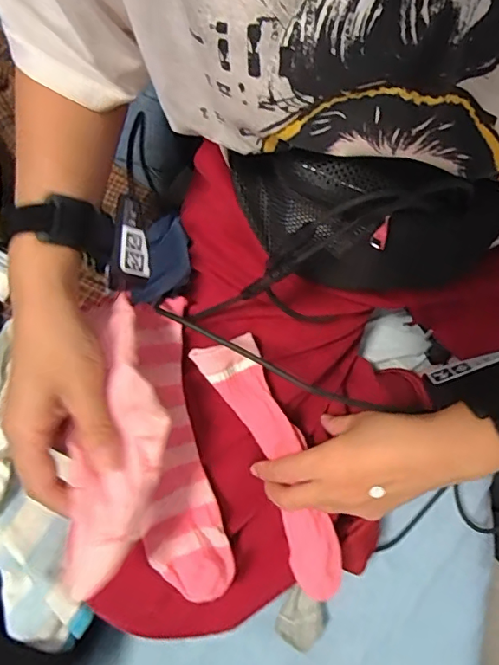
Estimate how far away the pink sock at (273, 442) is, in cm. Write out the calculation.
Edges: (220, 345), (338, 590)
Physical size ≈ 22.7 cm
Size in the image = √((338 - 220)² + (590 - 345)²) = 272 px
Focal length ≈ 510 px
Distance from the camera = focal length × physical size / size in the image = 510 × 22.7 / 272 = 42.6 cm
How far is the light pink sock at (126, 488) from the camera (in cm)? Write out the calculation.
Edges: (134, 311), (72, 599)
Physical size ≈ 19.5 cm
Size in the image = √((134 - 72)² + (599 - 311)²) = 295 px
Distance from the camera = focal length × physical size / size in the image = 510 × 19.5 / 295 = 33.7 cm
